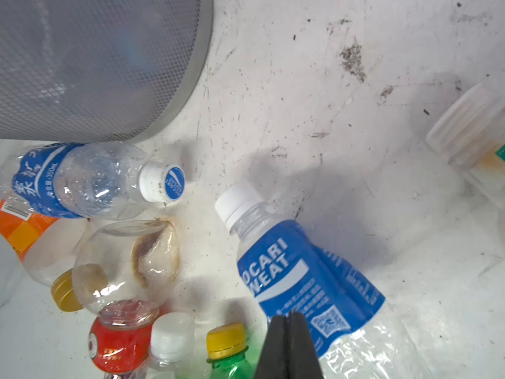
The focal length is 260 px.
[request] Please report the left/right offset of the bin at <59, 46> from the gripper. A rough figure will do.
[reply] That's 12 centimeters left.
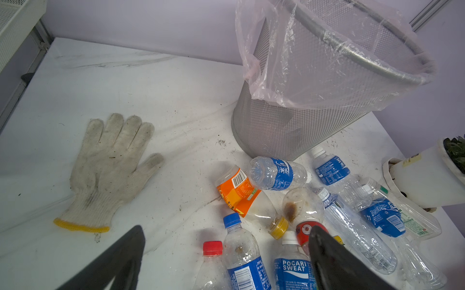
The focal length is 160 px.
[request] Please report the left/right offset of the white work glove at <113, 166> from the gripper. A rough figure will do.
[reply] That's 21 centimeters left.
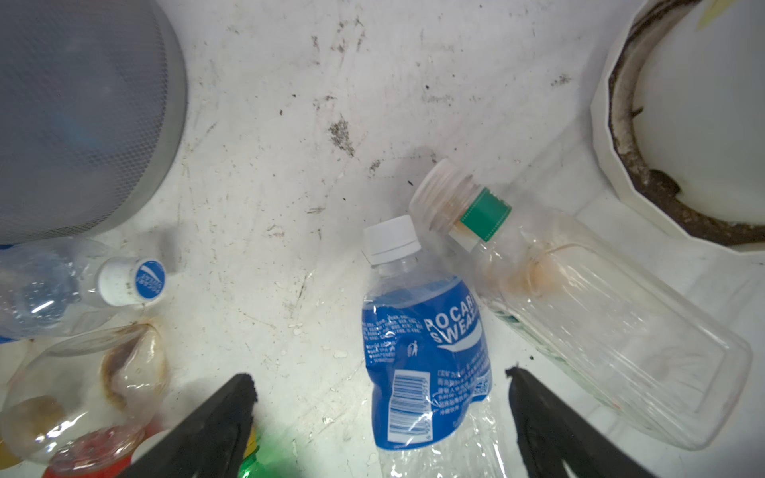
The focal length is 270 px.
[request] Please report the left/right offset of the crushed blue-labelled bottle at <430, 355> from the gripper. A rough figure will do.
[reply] That's 3 centimeters right.
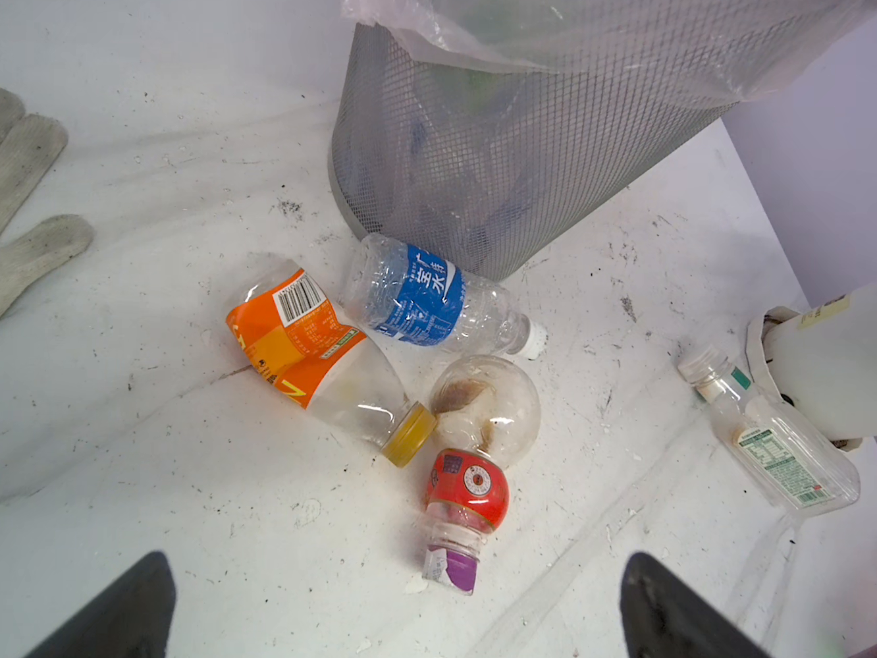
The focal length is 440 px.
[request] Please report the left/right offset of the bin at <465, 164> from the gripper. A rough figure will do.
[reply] That's 4 centimeters right.
